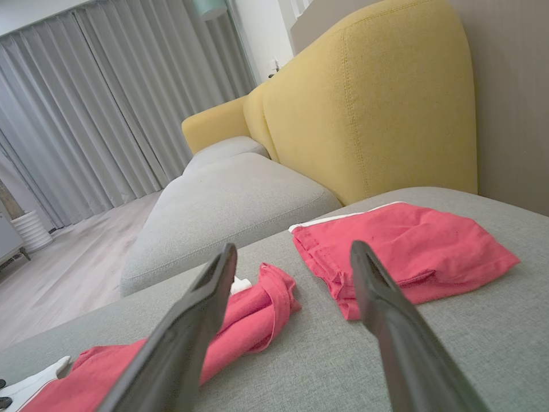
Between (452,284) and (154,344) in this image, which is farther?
(452,284)

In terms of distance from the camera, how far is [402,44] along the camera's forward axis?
527 mm

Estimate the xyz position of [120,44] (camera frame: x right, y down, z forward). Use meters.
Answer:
(-1.666, -1.746, 3.215)

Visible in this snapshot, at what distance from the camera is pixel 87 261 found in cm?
196.0

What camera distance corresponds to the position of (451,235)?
0.259m

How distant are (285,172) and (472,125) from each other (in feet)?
1.672

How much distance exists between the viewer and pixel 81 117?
332.9 centimetres

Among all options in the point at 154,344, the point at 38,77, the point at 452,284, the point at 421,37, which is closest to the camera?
the point at 154,344

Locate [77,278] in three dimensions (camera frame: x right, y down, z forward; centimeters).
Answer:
(-120.3, 44.3, 172.6)

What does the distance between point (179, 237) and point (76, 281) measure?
1.440m

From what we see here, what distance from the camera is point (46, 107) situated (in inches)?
127.67

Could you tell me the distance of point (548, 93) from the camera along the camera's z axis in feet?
1.501

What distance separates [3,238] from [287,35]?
2.773m

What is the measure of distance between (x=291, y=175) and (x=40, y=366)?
0.687 meters

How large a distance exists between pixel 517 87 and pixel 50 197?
434.0 cm

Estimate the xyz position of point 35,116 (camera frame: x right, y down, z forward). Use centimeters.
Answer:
(-265.6, -99.3, 325.1)

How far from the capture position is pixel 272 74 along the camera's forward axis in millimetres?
2467

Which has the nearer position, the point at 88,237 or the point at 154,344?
the point at 154,344

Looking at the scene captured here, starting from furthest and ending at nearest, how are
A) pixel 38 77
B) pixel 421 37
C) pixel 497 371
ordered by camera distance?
pixel 38 77 > pixel 421 37 > pixel 497 371

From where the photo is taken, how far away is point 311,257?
1.006 ft

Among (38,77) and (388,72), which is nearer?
(388,72)

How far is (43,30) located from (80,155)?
4.269 feet

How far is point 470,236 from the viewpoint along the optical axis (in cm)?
25.2
